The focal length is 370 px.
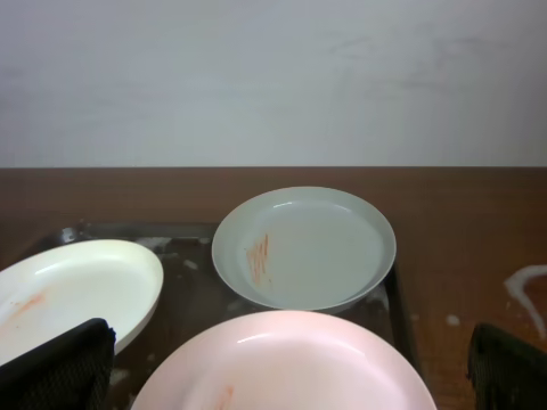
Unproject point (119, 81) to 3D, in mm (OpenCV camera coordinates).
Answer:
(-248, -199, 602)

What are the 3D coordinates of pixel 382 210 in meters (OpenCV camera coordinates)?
(0.146, 0.007, 0.488)

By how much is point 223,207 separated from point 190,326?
8.57 inches

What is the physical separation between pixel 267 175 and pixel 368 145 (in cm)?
17.3

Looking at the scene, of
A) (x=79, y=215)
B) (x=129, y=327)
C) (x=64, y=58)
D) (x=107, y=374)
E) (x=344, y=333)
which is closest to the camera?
(x=107, y=374)

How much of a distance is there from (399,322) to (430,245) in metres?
0.132

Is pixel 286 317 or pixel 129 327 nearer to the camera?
pixel 286 317

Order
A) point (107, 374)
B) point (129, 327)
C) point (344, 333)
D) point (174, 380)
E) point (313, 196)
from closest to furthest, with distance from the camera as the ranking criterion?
point (107, 374), point (174, 380), point (344, 333), point (129, 327), point (313, 196)

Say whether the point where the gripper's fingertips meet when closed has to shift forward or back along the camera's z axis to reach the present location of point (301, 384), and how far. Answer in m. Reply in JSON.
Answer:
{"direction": "forward", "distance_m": 0.174}

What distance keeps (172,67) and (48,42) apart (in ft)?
0.658

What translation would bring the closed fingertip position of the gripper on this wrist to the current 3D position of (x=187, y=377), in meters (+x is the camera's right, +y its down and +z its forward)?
(-0.065, 0.089, 0.171)

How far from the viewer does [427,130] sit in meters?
0.572

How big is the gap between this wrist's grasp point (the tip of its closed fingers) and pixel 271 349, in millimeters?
215

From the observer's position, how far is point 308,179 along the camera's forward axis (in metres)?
0.588

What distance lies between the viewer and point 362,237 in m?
0.407

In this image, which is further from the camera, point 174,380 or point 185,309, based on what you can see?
point 185,309

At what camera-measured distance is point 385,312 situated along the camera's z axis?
32.6 centimetres

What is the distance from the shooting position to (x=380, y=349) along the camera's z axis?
0.269m

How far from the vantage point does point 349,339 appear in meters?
0.282

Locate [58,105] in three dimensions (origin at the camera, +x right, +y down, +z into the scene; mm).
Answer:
(-364, -170, 638)

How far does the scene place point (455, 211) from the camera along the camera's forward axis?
47.3 centimetres

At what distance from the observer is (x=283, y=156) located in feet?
2.053

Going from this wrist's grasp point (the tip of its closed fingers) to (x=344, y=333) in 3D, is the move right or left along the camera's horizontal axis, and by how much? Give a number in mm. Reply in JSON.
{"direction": "right", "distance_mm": 52}

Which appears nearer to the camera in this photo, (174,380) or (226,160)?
(174,380)

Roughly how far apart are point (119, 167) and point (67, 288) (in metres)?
0.342

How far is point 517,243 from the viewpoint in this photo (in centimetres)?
40.2

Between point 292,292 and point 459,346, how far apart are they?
15.0 centimetres
